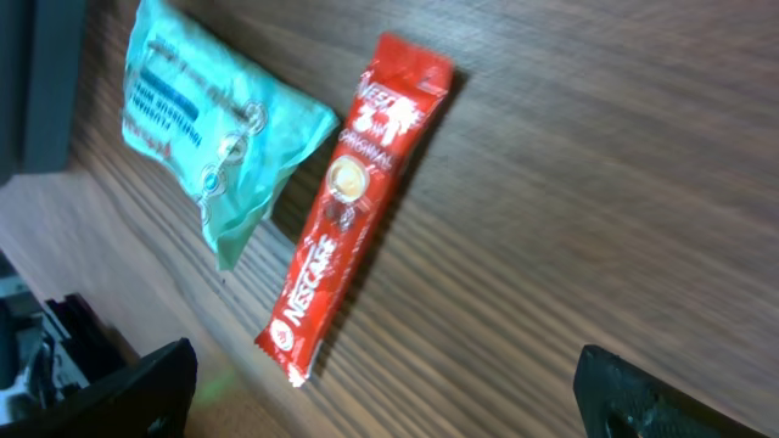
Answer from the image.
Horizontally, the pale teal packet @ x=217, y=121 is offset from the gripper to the left.
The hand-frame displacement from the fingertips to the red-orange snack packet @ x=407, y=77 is 0.007 metres to the right, 0.059 metres up and 0.074 metres forward.
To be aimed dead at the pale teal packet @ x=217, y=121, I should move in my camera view up.
